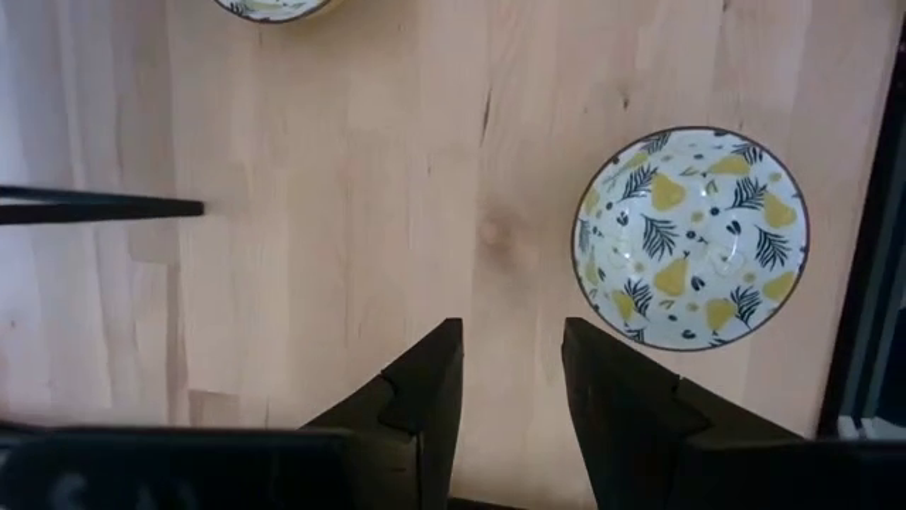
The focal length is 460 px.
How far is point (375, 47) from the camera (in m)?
0.313
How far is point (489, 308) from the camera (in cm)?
33.0
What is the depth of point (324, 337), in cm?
35.5
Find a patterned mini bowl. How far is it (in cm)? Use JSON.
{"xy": [690, 228], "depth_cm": 29.0}
